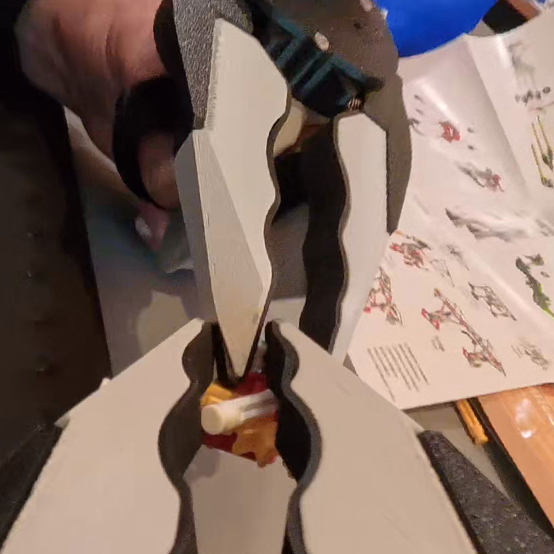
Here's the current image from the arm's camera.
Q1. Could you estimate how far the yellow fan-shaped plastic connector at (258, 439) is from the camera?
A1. ~0.126 m

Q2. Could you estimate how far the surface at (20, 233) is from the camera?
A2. ~0.210 m

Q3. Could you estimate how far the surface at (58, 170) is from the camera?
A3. ~0.250 m

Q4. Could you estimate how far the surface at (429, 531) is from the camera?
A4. ~0.071 m

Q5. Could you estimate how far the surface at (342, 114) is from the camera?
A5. ~0.186 m

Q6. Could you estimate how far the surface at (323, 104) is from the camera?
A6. ~0.198 m

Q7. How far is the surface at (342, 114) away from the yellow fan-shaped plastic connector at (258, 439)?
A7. ~0.111 m

